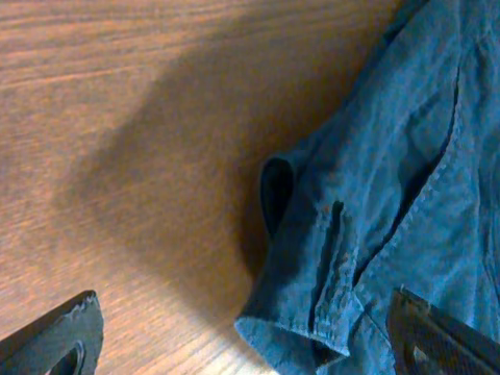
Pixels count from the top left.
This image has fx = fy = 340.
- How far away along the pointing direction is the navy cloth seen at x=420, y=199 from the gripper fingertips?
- Around 8.7 cm.
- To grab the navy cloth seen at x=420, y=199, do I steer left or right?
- Right.
